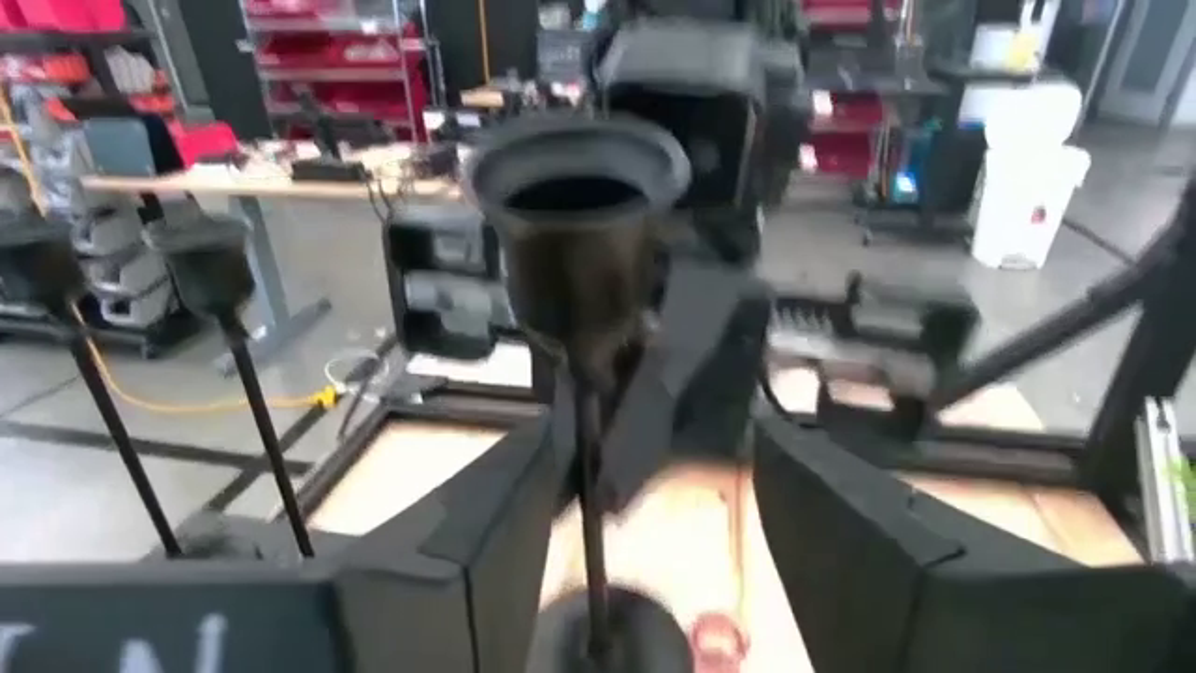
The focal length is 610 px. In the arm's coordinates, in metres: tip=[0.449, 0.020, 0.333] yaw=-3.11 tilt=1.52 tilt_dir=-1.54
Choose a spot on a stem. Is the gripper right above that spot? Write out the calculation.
Stem: pixel (589, 490)
Where the gripper would land: (658, 448)
Offset right in the picture ~ -0.014 m
Offset up in the picture ~ 0.015 m (measured parallel to the ground, though from here the point appears below the landing spot)
Picture right, in the arm's axes = (cos(yaw), sin(yaw)) = (cos(-3.11), sin(-3.11)) = (-1.000, -0.032)
Picture up, in the arm's axes = (-sin(yaw), cos(yaw)) = (0.032, -1.000)
Move = offset right * picture right + offset up * picture up = -0.014 * (-1.000, -0.032) + 0.015 * (0.032, -1.000) = (0.014, -0.015) m
Goal = tip + move = (0.449, 0.020) + (0.014, -0.015) = (0.463, 0.005) m
Distance to move = sqrt(0.014**2 + (-0.015)**2) = 0.021 m
Lined up (within 0.02 m)? 0.021 >= 0.02, so no
